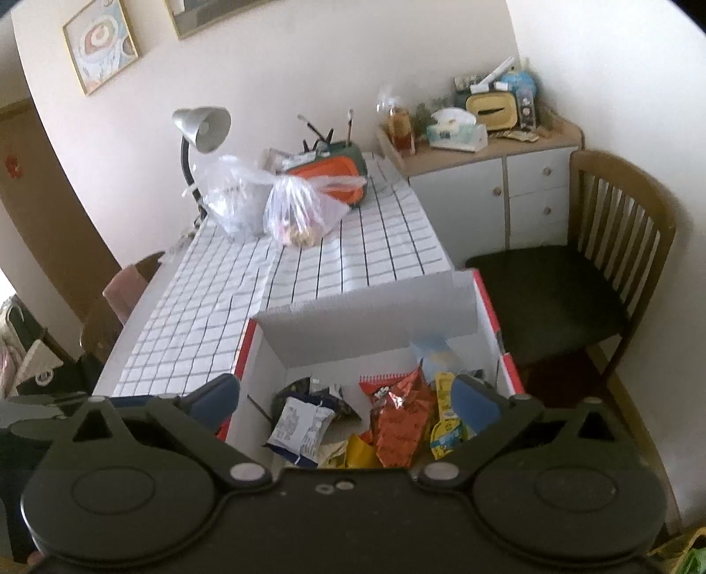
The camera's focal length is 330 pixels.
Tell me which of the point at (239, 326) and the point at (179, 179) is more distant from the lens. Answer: The point at (179, 179).
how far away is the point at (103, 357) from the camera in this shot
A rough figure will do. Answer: About 801 millimeters.
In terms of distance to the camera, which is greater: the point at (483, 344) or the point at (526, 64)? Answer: The point at (526, 64).
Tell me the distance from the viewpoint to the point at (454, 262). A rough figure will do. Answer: About 991 millimeters.
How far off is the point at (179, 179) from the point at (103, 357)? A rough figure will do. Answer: About 688 millimeters.
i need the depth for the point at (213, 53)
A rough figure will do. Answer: About 786 millimeters.
